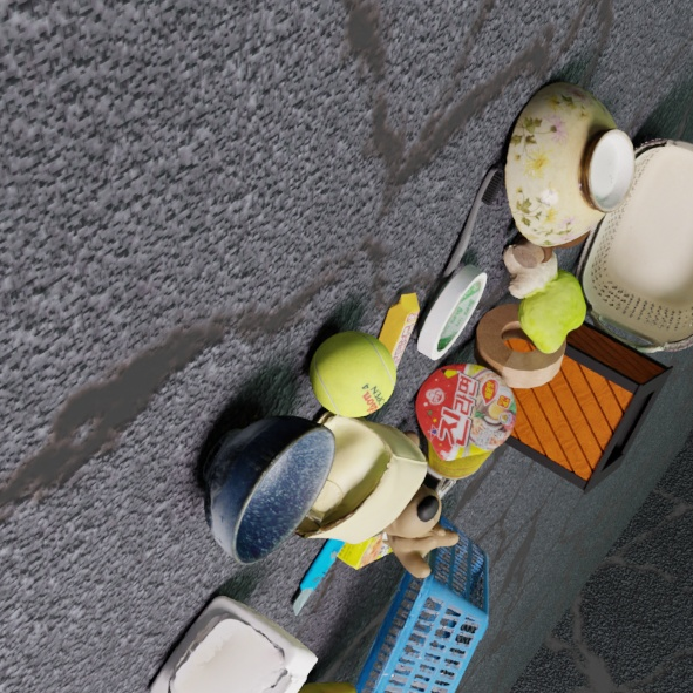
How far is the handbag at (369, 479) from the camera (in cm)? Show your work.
Edges: (377, 422), (350, 543)
Real span: about 10.5 cm
Span in pixels = sqrt((377 - 350)^2 + (543 - 422)^2) = 124 px
Focal length: about 1080 px
Distance from the camera = focal length * real span / span in pixels = 1080 * 10.5 / 124 = 91.5 cm
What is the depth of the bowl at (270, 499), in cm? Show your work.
Edges: (266, 417), (265, 557)
Real span: about 10.0 cm
Span in pixels = sqrt((266 - 265)^2 + (557 - 417)^2) = 140 px
Distance from the camera = focal length * real span / span in pixels = 1080 * 10.0 / 140 = 77.1 cm
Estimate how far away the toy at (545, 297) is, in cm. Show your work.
Edges: (527, 241), (553, 353)
Real span: about 11.6 cm
Span in pixels = sqrt((553 - 527)^2 + (353 - 241)^2) = 115 px
Distance from the camera = focal length * real span / span in pixels = 1080 * 11.6 / 115 = 108.9 cm
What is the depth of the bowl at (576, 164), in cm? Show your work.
Edges: (562, 81), (562, 246)
Real span: about 14.5 cm
Span in pixels = 246 - 81 = 165 px
Distance from the camera = focal length * real span / span in pixels = 1080 * 14.5 / 165 = 94.9 cm
